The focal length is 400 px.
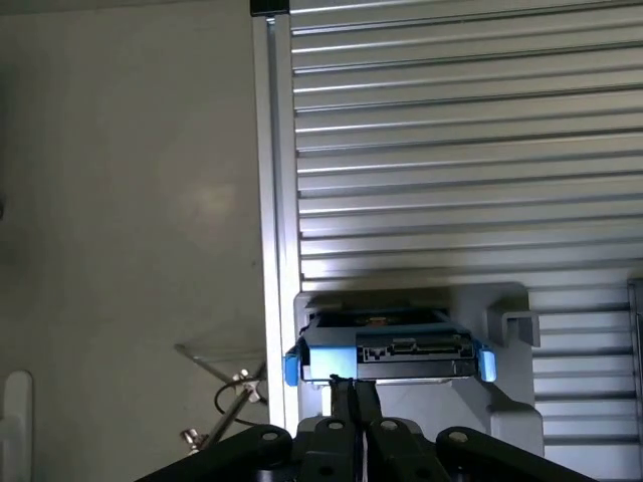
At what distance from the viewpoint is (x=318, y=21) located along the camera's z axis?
1.268 feet

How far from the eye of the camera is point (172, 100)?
1294mm

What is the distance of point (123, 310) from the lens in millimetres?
1288

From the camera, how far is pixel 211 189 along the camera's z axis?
126.7cm

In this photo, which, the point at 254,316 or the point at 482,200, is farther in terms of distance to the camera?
the point at 254,316

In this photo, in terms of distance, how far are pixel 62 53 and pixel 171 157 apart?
1.798 ft

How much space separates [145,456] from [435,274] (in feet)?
4.288

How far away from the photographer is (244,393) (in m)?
0.821

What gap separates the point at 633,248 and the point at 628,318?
0.211 ft

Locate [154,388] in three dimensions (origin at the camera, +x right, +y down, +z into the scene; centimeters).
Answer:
(-53.9, 46.2, 127.1)

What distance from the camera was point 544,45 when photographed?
36.7cm

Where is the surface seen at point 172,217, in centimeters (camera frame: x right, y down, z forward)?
(-48.2, -9.2, 128.0)

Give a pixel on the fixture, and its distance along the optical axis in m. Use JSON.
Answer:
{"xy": [502, 401], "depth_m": 0.239}

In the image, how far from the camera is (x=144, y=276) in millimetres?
1285

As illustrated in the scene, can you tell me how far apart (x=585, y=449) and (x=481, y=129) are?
0.310 meters

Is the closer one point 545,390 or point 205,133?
point 545,390

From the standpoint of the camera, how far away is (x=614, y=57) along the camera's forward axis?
36.2cm

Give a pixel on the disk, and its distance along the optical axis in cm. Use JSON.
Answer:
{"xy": [387, 351], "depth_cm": 22.0}
